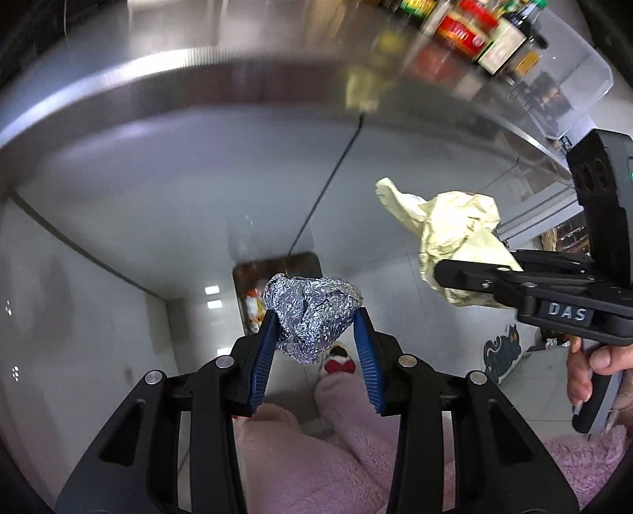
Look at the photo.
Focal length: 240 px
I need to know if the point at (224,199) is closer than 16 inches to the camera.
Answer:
yes
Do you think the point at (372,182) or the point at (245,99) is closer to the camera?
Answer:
the point at (245,99)
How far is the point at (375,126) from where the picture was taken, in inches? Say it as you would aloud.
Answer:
eight inches
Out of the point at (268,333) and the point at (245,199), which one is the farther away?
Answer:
the point at (245,199)
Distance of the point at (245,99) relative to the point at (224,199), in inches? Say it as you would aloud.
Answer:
six inches
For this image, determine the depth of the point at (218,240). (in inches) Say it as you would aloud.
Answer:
fourteen inches
